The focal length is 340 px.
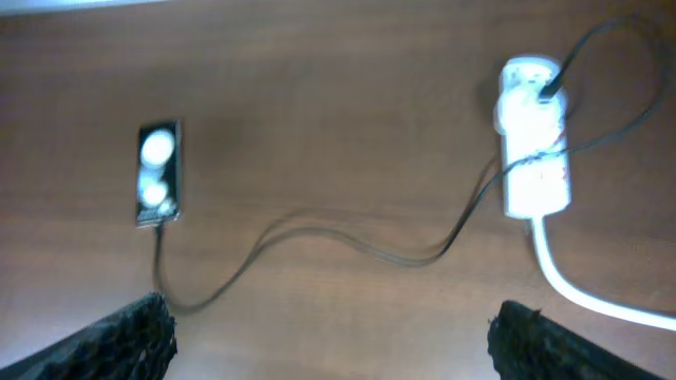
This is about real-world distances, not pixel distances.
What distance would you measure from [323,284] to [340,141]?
7.91 inches

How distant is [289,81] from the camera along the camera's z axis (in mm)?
543

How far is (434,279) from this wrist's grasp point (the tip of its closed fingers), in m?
0.362

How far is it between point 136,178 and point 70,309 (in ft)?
0.696

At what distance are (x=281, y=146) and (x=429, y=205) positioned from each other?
0.230 m

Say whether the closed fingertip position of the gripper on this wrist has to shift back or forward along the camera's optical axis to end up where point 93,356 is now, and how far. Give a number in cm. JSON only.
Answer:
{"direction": "back", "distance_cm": 2.8}

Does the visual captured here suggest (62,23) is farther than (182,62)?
Yes

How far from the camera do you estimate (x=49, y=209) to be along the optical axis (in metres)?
0.554

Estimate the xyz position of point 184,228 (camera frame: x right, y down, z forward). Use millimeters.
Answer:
(-222, 58, 503)

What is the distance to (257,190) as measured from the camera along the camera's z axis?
19.69 inches

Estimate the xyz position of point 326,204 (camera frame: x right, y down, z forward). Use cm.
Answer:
(-1.1, 2.1, 47.6)

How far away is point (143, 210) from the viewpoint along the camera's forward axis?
521mm

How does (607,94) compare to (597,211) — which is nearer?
(597,211)

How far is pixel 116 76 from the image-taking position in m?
0.610

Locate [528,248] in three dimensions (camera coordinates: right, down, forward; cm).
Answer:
(23.7, 7.3, 41.7)

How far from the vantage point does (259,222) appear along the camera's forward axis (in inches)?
19.13

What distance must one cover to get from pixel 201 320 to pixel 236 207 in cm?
16.0

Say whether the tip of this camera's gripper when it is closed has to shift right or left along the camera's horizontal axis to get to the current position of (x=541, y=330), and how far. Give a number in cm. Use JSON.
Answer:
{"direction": "right", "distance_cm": 4.6}

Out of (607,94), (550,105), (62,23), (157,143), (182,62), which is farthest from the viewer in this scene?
(62,23)

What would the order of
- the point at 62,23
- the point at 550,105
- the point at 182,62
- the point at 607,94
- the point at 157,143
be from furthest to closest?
the point at 62,23 → the point at 182,62 → the point at 157,143 → the point at 607,94 → the point at 550,105

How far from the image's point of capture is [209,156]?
530 mm

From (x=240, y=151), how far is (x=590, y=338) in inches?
19.97

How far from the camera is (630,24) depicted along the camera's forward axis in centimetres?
47.4

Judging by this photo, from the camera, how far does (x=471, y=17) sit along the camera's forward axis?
520mm

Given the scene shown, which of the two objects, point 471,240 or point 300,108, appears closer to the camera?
point 471,240

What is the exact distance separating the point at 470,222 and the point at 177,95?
0.500m

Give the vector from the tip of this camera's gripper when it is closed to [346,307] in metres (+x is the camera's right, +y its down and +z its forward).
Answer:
(0.015, 0.116, 0.340)
